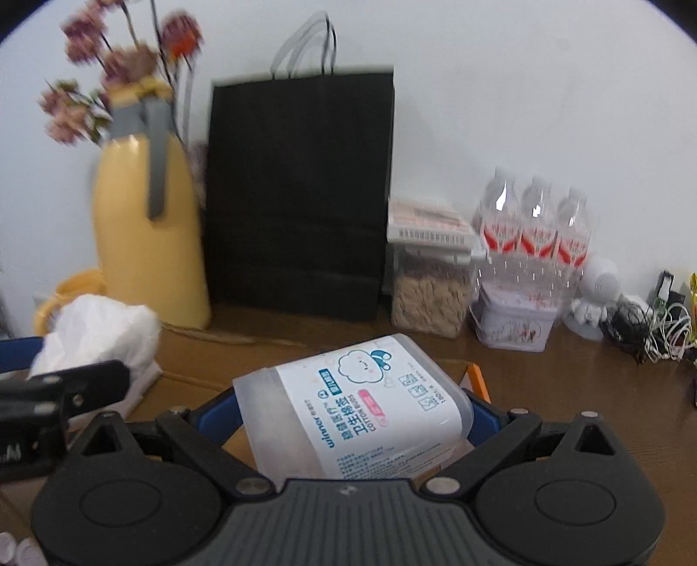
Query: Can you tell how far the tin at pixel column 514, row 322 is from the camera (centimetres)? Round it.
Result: Approx. 38 cm.
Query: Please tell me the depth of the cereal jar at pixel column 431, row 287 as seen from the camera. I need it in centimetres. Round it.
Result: Approx. 39 cm.
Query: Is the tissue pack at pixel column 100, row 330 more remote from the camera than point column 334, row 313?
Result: No.
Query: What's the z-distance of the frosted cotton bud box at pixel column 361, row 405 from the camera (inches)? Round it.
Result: Approx. 4 in.
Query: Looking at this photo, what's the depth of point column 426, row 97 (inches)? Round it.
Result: Approx. 15 in.
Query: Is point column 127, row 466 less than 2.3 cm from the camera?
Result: No.
